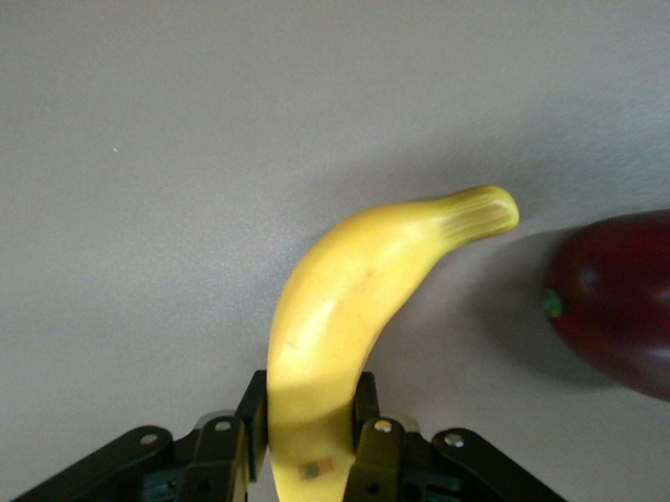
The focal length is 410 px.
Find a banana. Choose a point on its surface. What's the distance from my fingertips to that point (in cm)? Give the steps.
Where the fingertips would meet: at (312, 408), depth ≈ 16.4 cm
Banana: at (352, 281), depth ≈ 13.5 cm
Ahead = object depth − fingertip depth = 13.5 − 16.4 = -2.9 cm
Right of the fingertips ≈ 1.5 cm
Down from the fingertips ≈ -5.3 cm
Distance = √(ahead² + right² + down²) = √((-2.9)² + 1.5² + (-5.3)²) = 6.2 cm
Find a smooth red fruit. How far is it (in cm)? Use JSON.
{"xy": [608, 277], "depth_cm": 11.9}
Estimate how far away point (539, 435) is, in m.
0.170
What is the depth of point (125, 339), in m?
0.199
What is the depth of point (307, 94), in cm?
17.5
